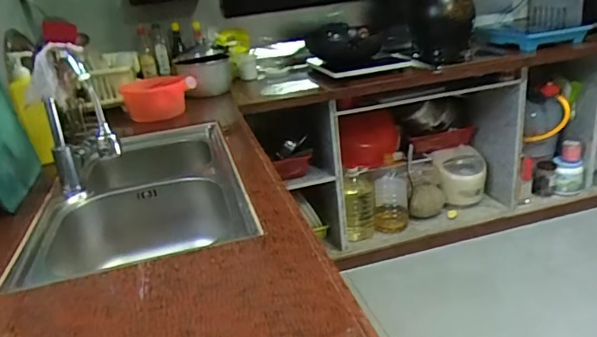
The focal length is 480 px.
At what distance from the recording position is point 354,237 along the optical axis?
224.0cm

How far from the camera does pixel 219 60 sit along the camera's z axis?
176.5cm

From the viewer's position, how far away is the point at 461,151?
2507 millimetres

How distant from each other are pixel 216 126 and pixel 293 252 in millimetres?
802

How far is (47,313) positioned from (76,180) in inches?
19.86

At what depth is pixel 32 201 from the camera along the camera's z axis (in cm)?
106.1

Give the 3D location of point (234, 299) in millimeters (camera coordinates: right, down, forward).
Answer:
(-86, 176, 639)

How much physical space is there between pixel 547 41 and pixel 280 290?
206.0 centimetres

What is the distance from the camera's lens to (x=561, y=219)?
8.230 feet

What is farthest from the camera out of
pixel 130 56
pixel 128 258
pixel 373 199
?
pixel 373 199

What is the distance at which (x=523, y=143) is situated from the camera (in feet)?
7.85

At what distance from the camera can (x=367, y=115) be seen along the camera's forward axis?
2.08 meters

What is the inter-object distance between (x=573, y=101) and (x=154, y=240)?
6.965 feet

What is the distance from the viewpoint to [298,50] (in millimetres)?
2428

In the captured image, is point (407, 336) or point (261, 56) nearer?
point (407, 336)

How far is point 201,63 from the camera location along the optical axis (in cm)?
176.1

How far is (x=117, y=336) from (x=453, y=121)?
2.22 meters

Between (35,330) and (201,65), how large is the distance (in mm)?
1302

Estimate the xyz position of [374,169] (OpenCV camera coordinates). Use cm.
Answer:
(36.8, 0.3, 227.8)

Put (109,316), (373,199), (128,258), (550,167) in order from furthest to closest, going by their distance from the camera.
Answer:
(550,167) > (373,199) > (128,258) > (109,316)

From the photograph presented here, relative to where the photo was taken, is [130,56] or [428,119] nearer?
[130,56]

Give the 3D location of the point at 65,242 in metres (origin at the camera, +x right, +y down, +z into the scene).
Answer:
(-0.481, 0.153, 0.990)

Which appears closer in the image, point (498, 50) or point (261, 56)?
point (261, 56)
